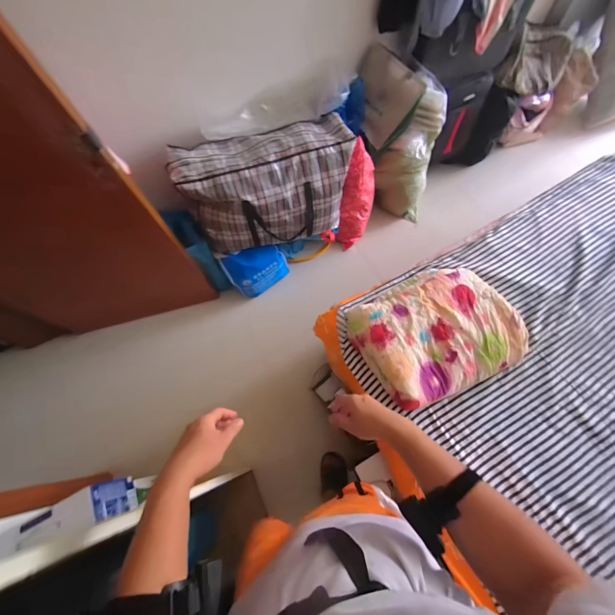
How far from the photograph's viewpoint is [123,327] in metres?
1.542

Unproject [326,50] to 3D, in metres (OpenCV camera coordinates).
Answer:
(0.074, -1.000, 1.102)

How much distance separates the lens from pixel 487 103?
56.47 inches

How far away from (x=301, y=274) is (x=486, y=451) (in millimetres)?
1157

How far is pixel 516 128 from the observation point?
1.675 metres

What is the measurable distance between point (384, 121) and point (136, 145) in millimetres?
1010

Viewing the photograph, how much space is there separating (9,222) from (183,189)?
641 mm

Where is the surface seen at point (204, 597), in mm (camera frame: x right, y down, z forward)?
(-118, 333, 325)

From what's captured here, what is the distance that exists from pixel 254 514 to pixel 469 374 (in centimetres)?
101.4

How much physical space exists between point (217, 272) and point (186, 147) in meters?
0.584

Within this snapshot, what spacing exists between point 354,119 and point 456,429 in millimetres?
1319

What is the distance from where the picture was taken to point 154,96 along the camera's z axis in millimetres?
940

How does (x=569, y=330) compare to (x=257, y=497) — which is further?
(x=257, y=497)

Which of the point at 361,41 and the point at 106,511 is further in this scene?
the point at 361,41

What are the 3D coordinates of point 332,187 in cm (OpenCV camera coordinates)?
(10.3, -50.0, 118.2)

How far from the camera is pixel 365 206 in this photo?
4.912ft

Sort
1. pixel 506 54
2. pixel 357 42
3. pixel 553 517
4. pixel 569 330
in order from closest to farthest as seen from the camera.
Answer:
pixel 553 517 → pixel 569 330 → pixel 357 42 → pixel 506 54

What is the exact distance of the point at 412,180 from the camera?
155.1 cm

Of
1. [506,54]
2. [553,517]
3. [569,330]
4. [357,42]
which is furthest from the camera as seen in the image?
[506,54]

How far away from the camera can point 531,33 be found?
1.466 m

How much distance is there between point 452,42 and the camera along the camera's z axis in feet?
3.810

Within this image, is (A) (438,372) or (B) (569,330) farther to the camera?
(B) (569,330)

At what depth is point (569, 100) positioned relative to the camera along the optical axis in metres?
1.631
